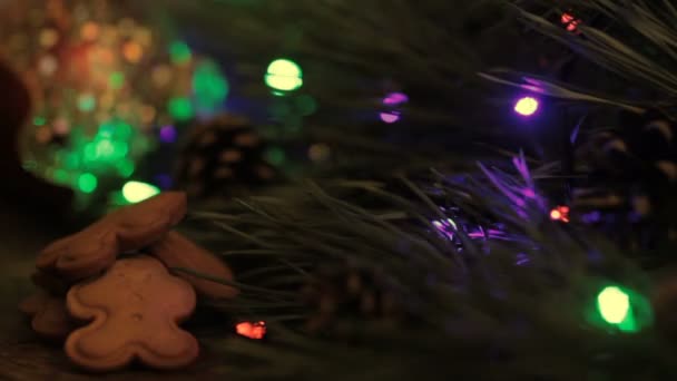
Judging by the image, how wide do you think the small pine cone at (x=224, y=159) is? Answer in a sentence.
I'd estimate 45 millimeters.
